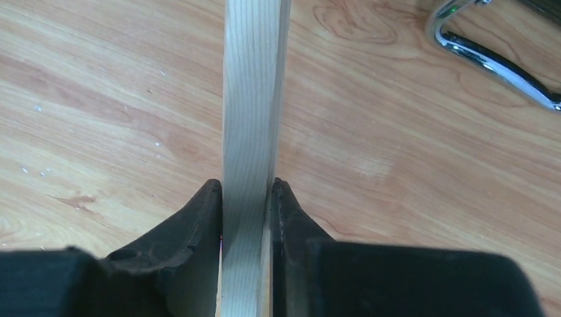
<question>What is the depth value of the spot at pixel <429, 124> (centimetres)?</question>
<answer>about 20.3 centimetres</answer>
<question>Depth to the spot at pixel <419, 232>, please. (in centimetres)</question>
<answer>about 22.6 centimetres</answer>
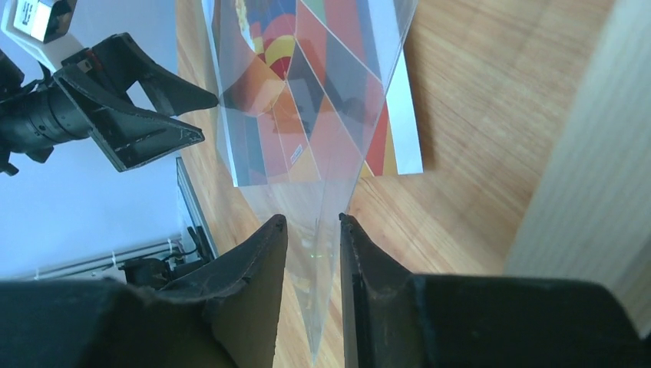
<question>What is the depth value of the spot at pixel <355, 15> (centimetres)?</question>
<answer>about 16.7 centimetres</answer>
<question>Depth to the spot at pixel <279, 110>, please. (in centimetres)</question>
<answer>about 25.9 centimetres</answer>
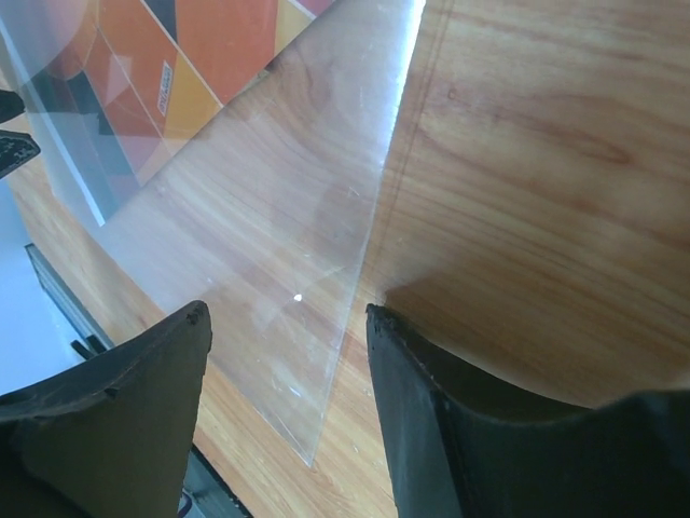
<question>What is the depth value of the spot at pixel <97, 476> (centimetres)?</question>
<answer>about 6.9 centimetres</answer>
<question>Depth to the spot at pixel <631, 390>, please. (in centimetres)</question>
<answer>about 10.4 centimetres</answer>
